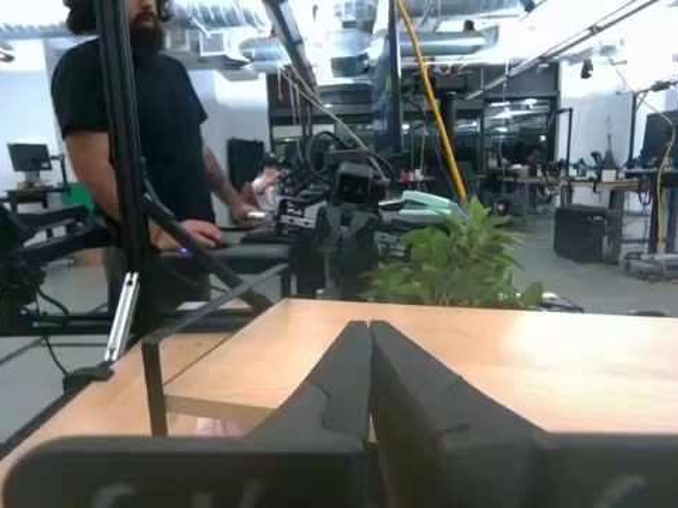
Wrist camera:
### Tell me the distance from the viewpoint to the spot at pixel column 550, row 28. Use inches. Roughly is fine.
It's roughly 202 in from the lens.

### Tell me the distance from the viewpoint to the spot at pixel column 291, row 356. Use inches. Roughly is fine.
It's roughly 13 in from the lens.

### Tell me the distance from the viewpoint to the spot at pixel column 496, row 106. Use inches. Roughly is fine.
It's roughly 216 in from the lens.

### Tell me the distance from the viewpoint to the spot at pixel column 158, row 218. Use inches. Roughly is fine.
It's roughly 30 in from the lens.

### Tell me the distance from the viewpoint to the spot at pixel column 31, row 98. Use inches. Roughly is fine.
It's roughly 202 in from the lens.

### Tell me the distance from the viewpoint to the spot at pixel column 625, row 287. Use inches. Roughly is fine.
It's roughly 153 in from the lens.

